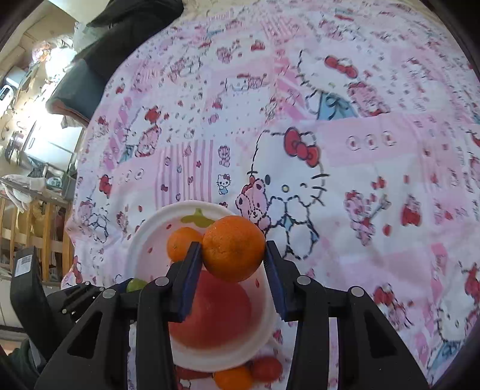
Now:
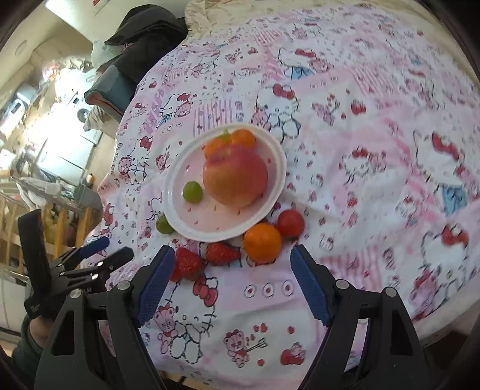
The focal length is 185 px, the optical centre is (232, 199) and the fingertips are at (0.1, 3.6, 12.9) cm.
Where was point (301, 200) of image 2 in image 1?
[285, 354]
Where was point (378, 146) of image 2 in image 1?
[409, 291]
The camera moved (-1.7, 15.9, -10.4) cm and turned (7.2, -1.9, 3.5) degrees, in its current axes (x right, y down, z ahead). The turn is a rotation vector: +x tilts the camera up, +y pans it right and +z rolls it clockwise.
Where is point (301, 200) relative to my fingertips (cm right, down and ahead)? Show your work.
Same point in image 1: (285, 354)
Lens distortion: too large to triangulate
Estimated depth ≈ 21.1 cm
Right of the camera ≈ 8.2 cm
Down from the camera ≈ 0.2 cm
Offset = (right, down, depth) - fingertips = (8.2, 0.2, 21.1) - (0.1, 3.6, 12.9) = (8.1, -3.4, 8.2) cm
Between the fingers? no
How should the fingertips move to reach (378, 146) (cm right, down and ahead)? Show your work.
Same point in image 1: (409, 291)
Lens distortion: too large to triangulate
Estimated depth ≈ 18.2 cm
Right of the camera ≈ 19.5 cm
Down from the camera ≈ -7.0 cm
Offset = (right, down, depth) - fingertips = (19.5, -7.0, 18.2) - (0.1, 3.6, 12.9) = (19.4, -10.6, 5.3) cm
Between the fingers? no
